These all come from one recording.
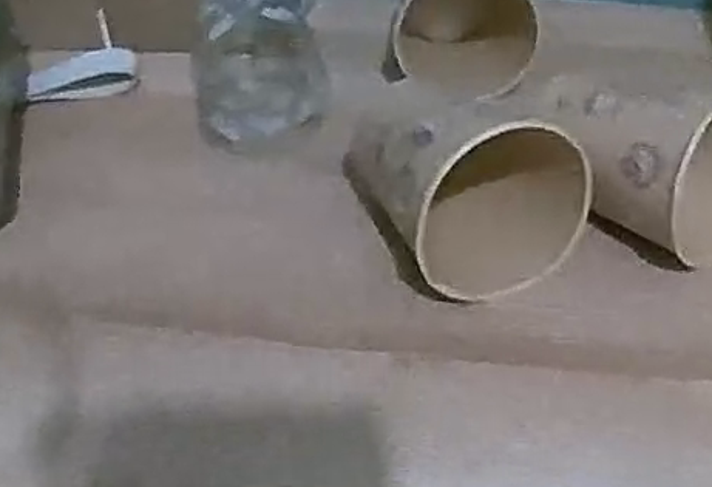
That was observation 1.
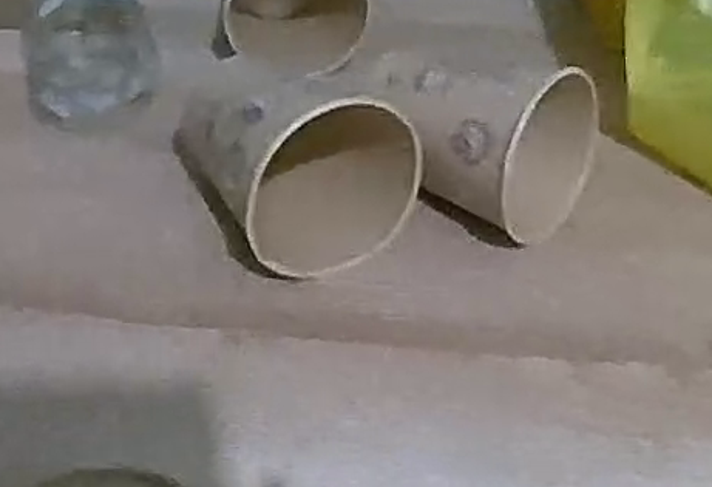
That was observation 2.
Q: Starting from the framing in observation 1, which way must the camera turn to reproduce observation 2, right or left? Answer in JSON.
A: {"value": "right"}
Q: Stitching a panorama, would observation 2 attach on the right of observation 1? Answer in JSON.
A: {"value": "yes"}
